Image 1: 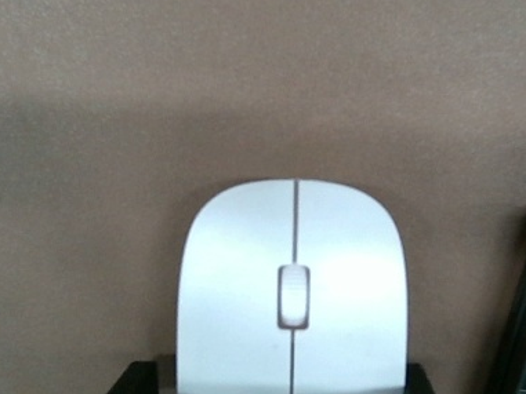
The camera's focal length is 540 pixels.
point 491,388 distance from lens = 14.7cm.
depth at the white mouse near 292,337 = 12.7cm.
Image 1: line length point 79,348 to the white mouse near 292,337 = 6.5cm.
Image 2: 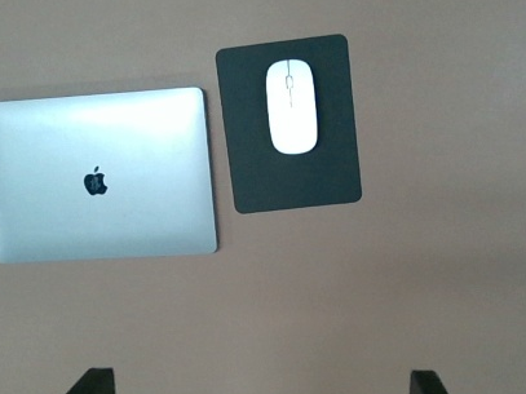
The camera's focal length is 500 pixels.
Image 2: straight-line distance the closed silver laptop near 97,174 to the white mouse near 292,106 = 26.6cm.
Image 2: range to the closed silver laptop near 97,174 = 65.9cm.
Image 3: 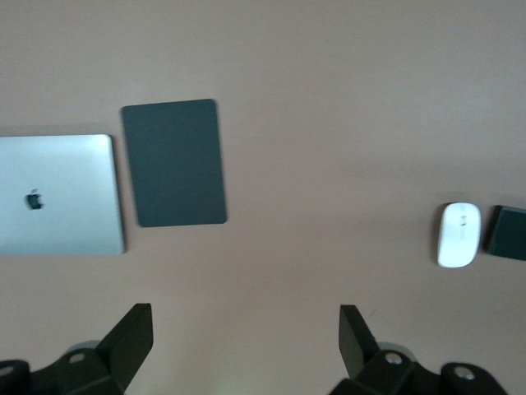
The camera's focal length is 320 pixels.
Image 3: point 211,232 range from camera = 56.0cm.
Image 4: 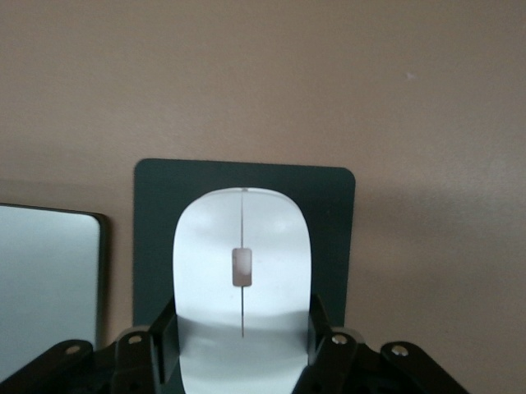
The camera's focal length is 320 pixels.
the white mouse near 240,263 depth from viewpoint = 12.4cm.
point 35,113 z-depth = 23.6cm.
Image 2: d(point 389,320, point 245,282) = 19.9cm.
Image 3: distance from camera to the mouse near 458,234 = 51.6cm.
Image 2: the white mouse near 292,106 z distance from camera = 61.4cm.
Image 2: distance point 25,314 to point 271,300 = 34.4cm.
